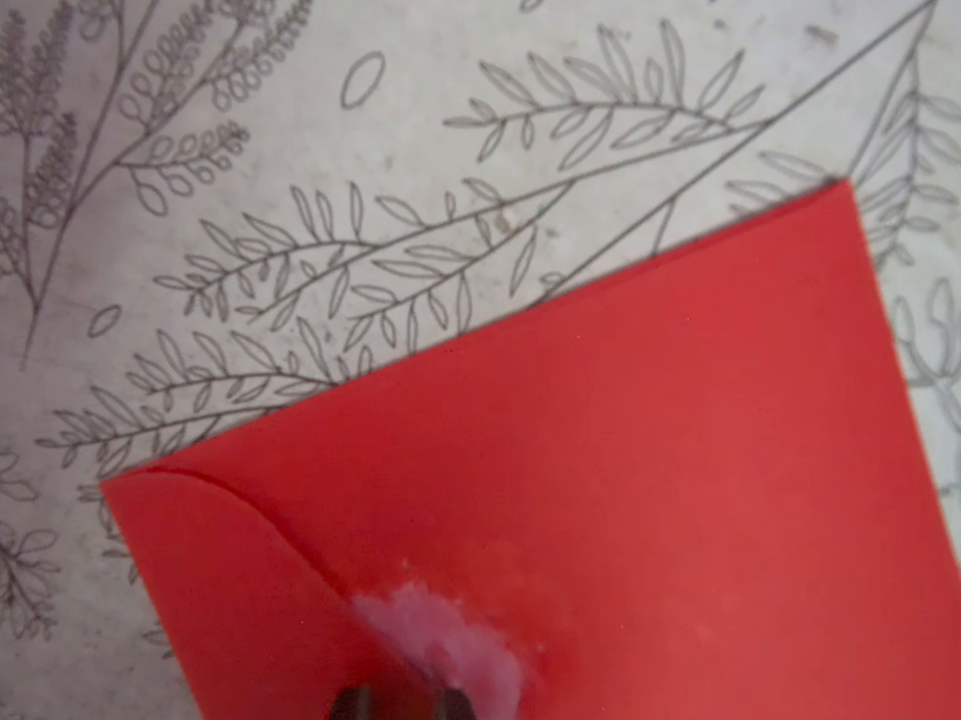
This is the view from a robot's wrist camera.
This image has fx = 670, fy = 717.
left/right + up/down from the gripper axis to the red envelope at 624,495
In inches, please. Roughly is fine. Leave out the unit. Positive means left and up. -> (-1, 1)
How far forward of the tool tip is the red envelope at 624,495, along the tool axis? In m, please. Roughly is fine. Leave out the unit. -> 0.01
